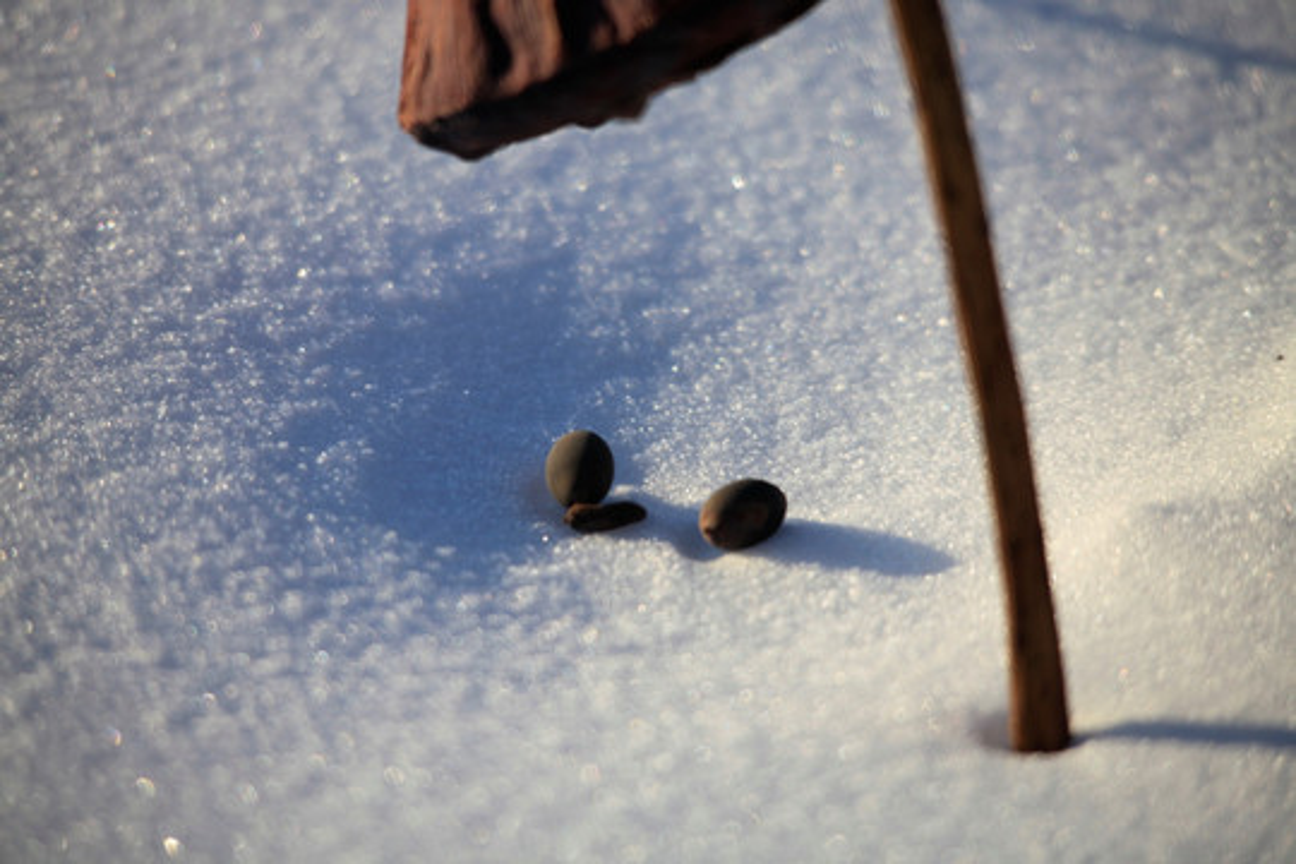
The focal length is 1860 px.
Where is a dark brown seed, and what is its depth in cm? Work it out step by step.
Location: (742, 514)
Endpoints: (702, 531), (786, 498)
Size in the image = sqrt((786 - 702)**2 + (531 - 498)**2) = 90 px
Actual size ~ 1.3 cm
Distance = focal length * actual size / size in the image = 1860 * 1.3 / 90 = 26.9 cm
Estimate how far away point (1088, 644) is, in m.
0.24
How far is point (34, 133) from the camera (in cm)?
34.0
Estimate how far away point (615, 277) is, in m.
0.32
